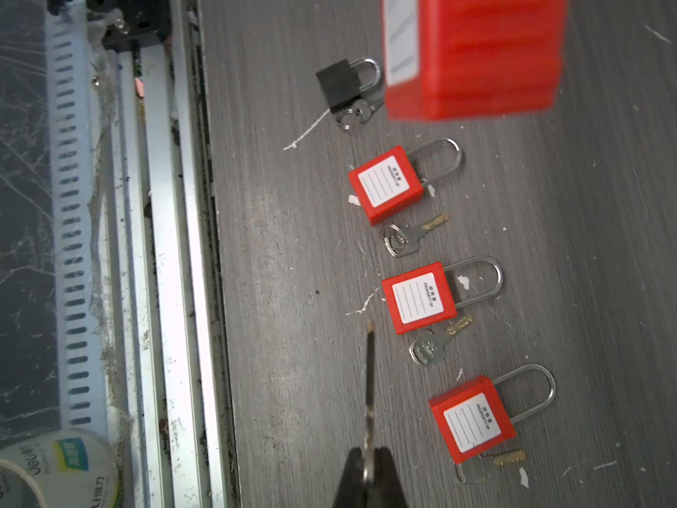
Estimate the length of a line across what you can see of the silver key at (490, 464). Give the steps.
Real size ≈ 5.1 cm
Edge pixels: (457, 479), (523, 451)
Size in the image = √((523 − 457)² + (479 − 451)²) = 72 px
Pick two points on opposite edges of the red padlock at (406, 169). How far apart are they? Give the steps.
Real size ≈ 4.1 cm
Edge pixels: (394, 147), (421, 197)
Size in the image = √((421 − 394)² + (197 − 147)²) = 57 px
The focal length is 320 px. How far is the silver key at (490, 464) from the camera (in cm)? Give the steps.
Distance = focal length × real size ÷ size in the image = 320 × 5.1 ÷ 72 = 22.7 cm
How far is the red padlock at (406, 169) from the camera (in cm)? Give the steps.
Distance = focal length × real size ÷ size in the image = 320 × 4.1 ÷ 57 = 23.0 cm
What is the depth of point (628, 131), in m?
0.244
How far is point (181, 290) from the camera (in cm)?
25.7
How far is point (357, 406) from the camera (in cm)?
23.8
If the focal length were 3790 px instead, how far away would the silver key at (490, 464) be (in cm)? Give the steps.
Distance = focal length × real size ÷ size in the image = 3790 × 5.1 ÷ 72 = 268.5 cm
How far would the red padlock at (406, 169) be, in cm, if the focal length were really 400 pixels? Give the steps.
Distance = focal length × real size ÷ size in the image = 400 × 4.1 ÷ 57 = 28.8 cm
